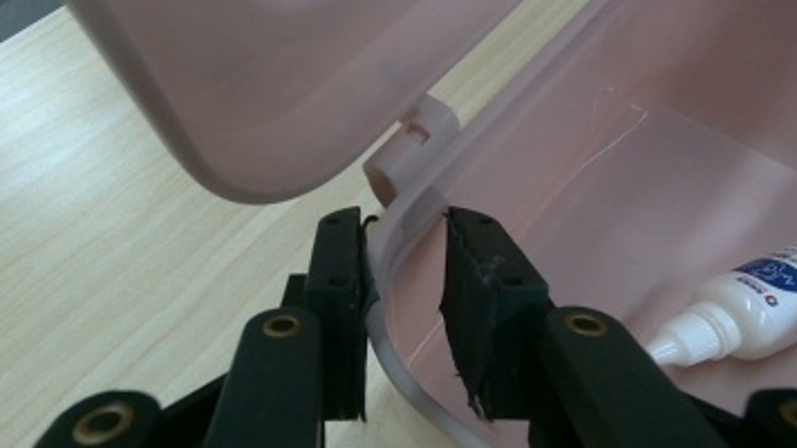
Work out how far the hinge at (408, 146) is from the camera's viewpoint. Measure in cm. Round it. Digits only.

8

